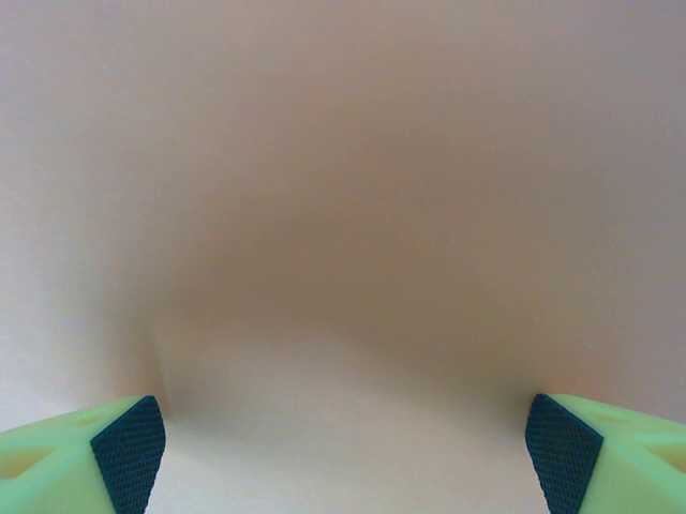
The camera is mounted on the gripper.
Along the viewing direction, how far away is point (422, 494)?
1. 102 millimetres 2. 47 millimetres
1
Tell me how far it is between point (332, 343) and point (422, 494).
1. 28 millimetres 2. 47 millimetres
2
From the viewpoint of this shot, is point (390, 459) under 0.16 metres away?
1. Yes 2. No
1
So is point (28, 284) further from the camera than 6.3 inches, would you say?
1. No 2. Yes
1
